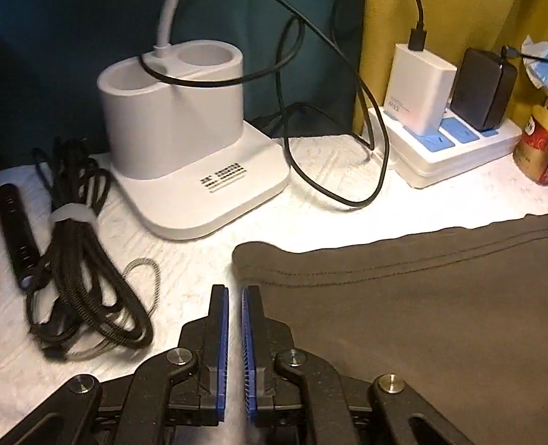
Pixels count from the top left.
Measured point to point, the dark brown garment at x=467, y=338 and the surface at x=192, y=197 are 17.0 cm apart.
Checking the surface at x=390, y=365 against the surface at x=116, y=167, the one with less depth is the surface at x=390, y=365.
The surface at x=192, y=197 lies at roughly 17.3 cm from the camera.
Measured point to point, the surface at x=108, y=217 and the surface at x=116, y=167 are 3.4 cm apart.
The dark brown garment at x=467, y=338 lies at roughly 13.2 cm from the camera.
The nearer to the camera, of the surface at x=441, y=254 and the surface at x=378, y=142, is the surface at x=441, y=254.
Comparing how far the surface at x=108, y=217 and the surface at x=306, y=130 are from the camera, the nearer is the surface at x=108, y=217.
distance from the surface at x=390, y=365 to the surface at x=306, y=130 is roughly 18.4 cm
